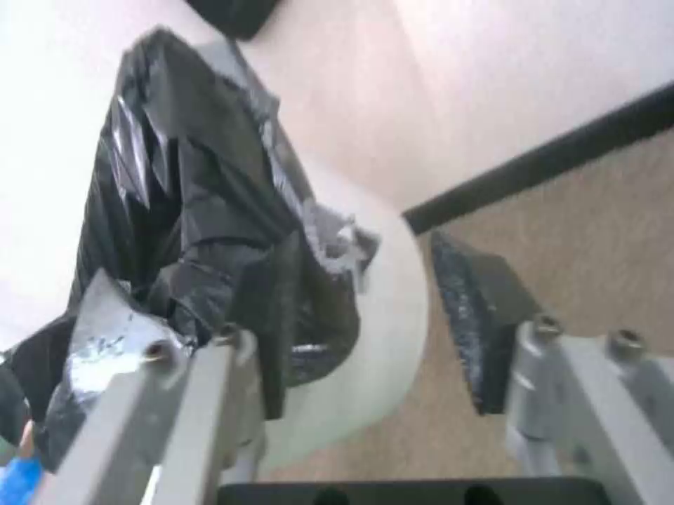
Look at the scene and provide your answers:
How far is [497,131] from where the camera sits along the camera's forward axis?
1.738 feet

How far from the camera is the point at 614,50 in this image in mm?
433

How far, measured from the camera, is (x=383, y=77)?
0.49m

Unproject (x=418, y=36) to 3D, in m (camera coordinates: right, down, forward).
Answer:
(0.105, -0.217, 0.450)

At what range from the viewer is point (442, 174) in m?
0.60

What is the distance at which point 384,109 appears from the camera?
525 millimetres

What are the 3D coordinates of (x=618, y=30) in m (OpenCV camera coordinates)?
(0.346, -0.209, 0.419)

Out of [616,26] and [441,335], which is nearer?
[616,26]

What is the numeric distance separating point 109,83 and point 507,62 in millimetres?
610

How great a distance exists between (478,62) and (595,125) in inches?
8.06

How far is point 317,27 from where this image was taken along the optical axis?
0.46 m

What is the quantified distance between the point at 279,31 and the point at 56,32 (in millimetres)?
344

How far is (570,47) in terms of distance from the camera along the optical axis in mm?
438

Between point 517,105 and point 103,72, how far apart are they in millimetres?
643

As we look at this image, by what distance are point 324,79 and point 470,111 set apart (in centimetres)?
22.4

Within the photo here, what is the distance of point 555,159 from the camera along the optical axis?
55.8 cm

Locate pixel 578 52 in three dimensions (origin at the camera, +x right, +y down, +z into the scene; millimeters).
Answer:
(312, -198, 441)

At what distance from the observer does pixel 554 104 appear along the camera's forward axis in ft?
1.61

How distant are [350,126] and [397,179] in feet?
0.39
